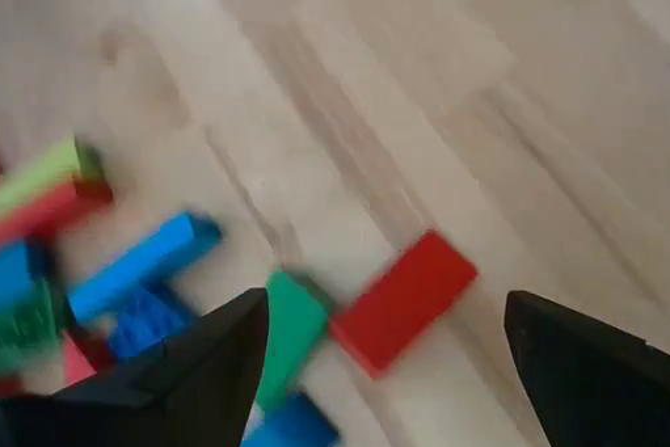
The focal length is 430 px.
[request] With image x growing to the right, if the target is the longer blue bar located at (143, 266) and the gripper is at the blue block located at (289, 435), is the error (target x minus gripper x) positive or negative?
[reply] negative
[request] Reading the objects left to right like words in a sentence, does the red bar located at (403, 300) come after or before the longer blue bar located at (143, 266)?
[reply] after
[request] Which way, right or left in the camera view, would the red bar located at (403, 300) need to slide to close the horizontal gap with the green block located at (289, 334)?
[reply] left
